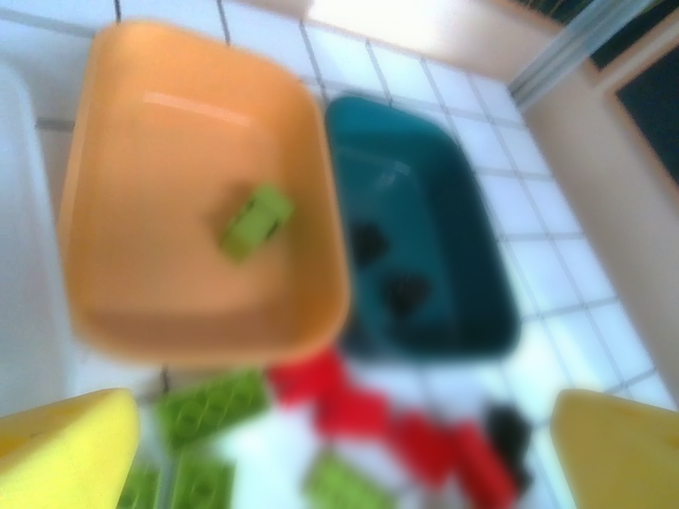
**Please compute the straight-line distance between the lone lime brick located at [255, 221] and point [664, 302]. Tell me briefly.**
approx 60.3 centimeters

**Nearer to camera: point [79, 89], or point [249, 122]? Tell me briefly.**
Point [79, 89], it seems.

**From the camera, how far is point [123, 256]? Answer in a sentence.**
The camera is 27.3 centimeters from point [123, 256].

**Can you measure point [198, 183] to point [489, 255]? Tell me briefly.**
Close to 25.7 centimeters.

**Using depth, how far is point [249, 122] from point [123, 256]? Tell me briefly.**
Straight line: 16.7 centimeters.

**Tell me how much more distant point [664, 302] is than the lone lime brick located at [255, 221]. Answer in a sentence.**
It's 28.8 centimeters deeper.

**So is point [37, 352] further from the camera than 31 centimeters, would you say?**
no

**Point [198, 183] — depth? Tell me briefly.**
About 32.7 centimeters.

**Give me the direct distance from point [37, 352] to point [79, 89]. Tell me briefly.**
About 21.8 centimeters apart.

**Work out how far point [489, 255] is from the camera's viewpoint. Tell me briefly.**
About 37.8 centimeters.

